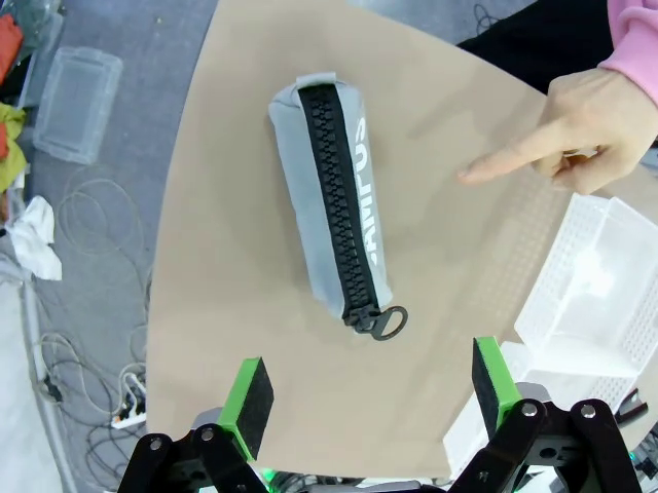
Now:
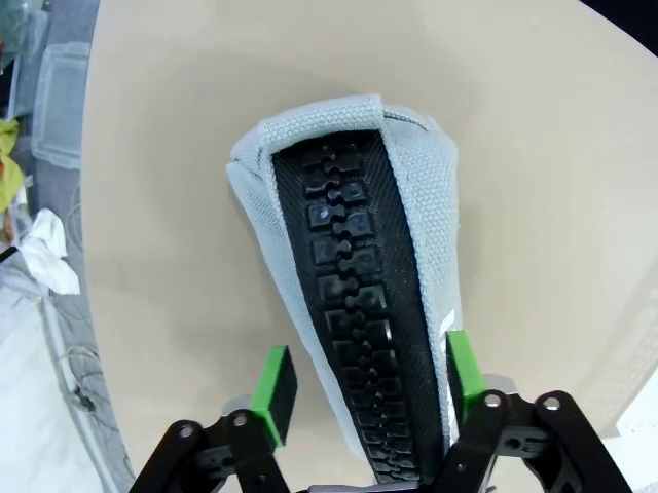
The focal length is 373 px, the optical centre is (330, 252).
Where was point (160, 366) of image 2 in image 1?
[203, 228]
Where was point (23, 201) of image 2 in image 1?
[20, 186]
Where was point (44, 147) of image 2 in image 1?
[45, 139]
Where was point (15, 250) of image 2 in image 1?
[5, 232]
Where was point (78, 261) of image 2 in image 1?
[65, 248]
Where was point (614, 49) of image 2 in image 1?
[463, 63]
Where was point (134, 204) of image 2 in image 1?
[213, 125]
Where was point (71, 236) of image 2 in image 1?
[60, 224]
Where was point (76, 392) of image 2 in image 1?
[45, 381]
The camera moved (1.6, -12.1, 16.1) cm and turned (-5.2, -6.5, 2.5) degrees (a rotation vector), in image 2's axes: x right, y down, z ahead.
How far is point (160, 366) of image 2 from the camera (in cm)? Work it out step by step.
In image 1: (203, 228)
Lens distortion: too large to triangulate
Estimated depth ≈ 20.4 cm
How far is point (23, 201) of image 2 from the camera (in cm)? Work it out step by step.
In image 1: (20, 186)
Lens distortion: too large to triangulate
Estimated depth ≈ 95.0 cm
